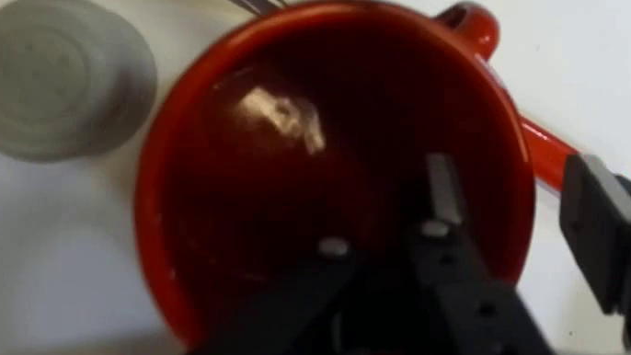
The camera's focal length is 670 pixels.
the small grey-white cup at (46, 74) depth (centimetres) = 15.1
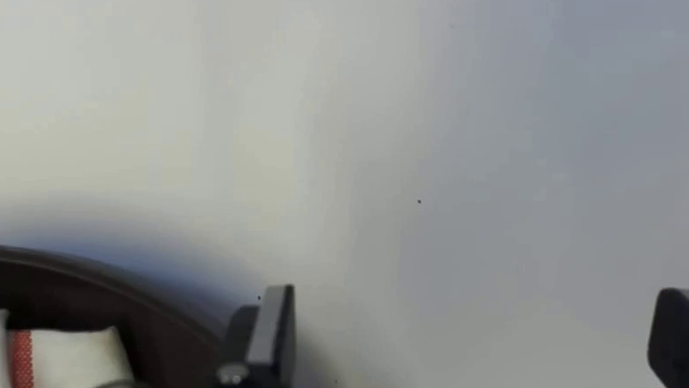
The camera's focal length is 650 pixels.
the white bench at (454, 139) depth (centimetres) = 28.7
